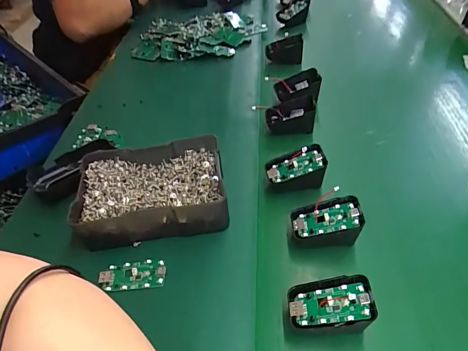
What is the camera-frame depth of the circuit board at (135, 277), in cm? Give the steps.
Edge pixels: (98, 279), (166, 272)
Real span across the line of sight ≈ 6.8 cm
Apparent span = √((166 - 98)² + (279 - 272)²) = 68 px
Focal length ≈ 350 px
Depth = focal length · real span / apparent span = 350 · 6.8 / 68 = 35.0 cm
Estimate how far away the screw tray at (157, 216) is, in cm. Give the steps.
Edge pixels: (67, 214), (225, 190)
Real span across the line of sight ≈ 18.3 cm
Apparent span = √((225 - 67)² + (214 - 190)²) = 160 px
Depth = focal length · real span / apparent span = 350 · 18.3 / 160 = 40.0 cm
